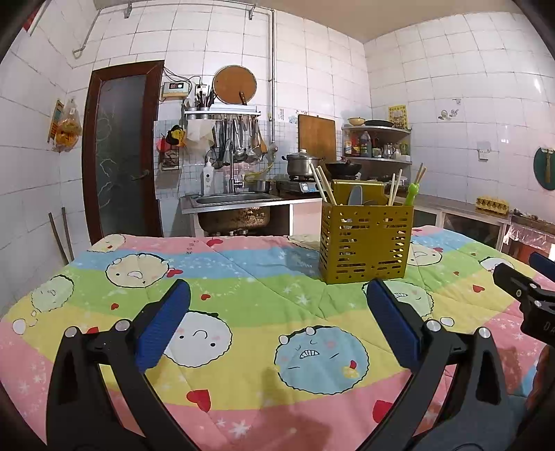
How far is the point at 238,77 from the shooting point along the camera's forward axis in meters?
1.449

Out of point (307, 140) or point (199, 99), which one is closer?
point (199, 99)

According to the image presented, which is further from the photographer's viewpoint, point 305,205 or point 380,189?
point 305,205

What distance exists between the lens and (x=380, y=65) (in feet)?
6.123

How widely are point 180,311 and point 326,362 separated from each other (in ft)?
0.521

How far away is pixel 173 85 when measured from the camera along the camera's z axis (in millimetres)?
1236

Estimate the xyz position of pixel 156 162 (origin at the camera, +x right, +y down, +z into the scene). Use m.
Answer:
(-0.894, -0.429, 1.363)

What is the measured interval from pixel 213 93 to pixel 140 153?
0.722 meters

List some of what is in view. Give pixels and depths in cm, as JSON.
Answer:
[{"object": "bench", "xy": [243, 333], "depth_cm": 22.1}, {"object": "worktop", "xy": [243, 278], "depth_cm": 34.7}, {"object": "green stick", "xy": [412, 193], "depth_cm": 30.0}, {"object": "yellow holder", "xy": [366, 241], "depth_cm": 32.0}]

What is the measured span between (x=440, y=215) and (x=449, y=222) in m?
0.102

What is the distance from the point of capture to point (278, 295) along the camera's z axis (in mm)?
301

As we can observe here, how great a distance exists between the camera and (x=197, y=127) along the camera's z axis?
4.250 feet

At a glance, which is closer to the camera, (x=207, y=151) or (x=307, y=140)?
(x=207, y=151)

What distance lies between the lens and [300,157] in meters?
1.459

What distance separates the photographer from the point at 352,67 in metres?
1.950

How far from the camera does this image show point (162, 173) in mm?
1401

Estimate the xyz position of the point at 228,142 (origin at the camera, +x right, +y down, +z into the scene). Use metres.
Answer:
(-0.360, -0.584, 1.486)

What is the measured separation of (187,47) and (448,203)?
2.450 m
